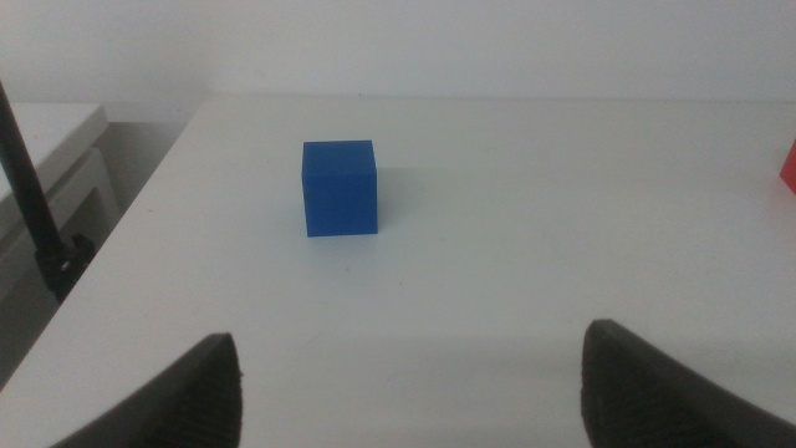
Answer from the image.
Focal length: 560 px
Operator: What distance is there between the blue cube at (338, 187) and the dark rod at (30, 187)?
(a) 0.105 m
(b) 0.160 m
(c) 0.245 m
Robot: (c)
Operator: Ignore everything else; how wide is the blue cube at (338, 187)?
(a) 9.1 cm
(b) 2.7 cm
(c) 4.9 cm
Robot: (c)
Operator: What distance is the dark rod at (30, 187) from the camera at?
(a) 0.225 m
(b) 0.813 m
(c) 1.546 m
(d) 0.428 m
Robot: (d)
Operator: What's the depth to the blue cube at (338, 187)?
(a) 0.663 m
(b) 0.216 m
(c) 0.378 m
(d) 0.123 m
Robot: (c)
